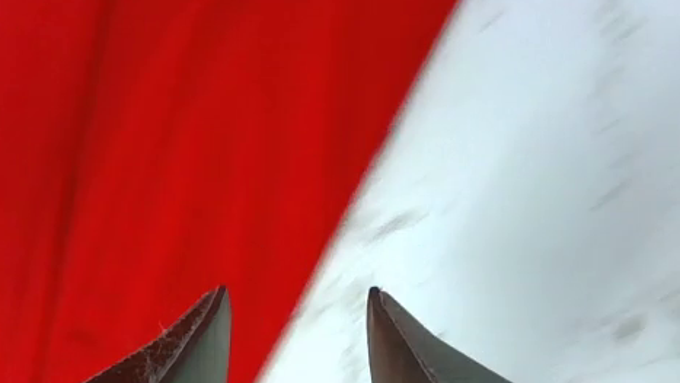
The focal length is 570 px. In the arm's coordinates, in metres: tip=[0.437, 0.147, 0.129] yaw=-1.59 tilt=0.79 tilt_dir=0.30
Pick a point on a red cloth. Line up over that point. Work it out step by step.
Red cloth: pixel (179, 57)
Where the gripper would land: (374, 241)
Offset right in the image ≈ -0.094 m
Offset up in the image ≈ 0.085 m
Image right, in the arm's axes = (cos(yaw), sin(yaw)) = (cos(-1.59), sin(-1.59)) = (-0.019, -1.000)
Image up, in the arm's axes = (-sin(yaw), cos(yaw)) = (1.000, -0.019)
Move = offset right × image right + offset up × image up = -0.094 × (-0.019, -1.000) + 0.085 × (1.000, -0.019) = (0.087, 0.092) m
Target = tip + move = (0.437, 0.147) + (0.087, 0.092) = (0.524, 0.239) m
Distance to move = √(0.087² + 0.092²) = 0.127 m
Lined up before the move (within 0.02 m)? 0.127 ≥ 0.02, so no
